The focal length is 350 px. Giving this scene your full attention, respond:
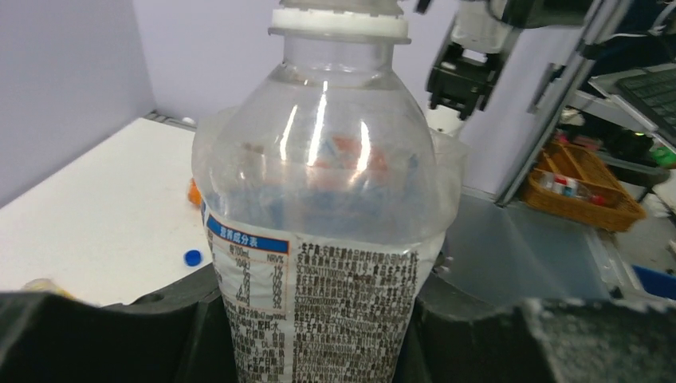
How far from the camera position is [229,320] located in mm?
80

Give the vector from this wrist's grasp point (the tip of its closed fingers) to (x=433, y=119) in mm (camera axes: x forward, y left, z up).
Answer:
(371, -152, 132)

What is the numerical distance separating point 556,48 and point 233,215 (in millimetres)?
887

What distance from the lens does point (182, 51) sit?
91.0 centimetres

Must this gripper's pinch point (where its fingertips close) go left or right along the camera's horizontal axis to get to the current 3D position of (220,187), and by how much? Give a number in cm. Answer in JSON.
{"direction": "left", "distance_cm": 1.7}

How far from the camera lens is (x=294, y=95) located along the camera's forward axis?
68 mm

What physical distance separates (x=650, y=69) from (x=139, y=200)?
1.022 m

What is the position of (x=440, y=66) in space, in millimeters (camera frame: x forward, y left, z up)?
(473, -144, 178)

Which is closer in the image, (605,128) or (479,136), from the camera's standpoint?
(479,136)

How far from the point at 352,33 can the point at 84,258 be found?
2.402ft

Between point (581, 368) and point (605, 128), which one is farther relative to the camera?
point (605, 128)

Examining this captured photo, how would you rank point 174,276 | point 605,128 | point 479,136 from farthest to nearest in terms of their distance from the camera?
1. point 605,128
2. point 479,136
3. point 174,276

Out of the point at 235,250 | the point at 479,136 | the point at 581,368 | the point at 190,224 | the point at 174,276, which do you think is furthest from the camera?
the point at 479,136

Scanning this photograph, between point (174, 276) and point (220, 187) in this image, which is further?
point (174, 276)

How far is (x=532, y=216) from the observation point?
0.887 meters

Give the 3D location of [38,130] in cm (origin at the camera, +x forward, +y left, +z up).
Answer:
(71.2, 62.1, 13.6)

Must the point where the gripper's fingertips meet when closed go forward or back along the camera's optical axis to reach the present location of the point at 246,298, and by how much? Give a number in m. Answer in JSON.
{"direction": "back", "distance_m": 0.082}

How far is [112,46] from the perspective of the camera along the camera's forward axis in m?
0.834

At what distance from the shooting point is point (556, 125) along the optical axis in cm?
75.8

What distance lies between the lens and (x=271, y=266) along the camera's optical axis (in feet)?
0.211

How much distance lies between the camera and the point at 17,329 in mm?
32

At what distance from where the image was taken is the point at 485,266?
0.737 metres

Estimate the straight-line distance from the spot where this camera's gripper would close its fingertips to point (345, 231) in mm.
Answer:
88

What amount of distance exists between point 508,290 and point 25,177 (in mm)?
1027

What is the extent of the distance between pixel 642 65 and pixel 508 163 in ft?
1.060

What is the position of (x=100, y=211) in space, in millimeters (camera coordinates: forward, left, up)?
(703, 484, -33)

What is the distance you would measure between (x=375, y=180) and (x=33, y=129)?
90.4 centimetres
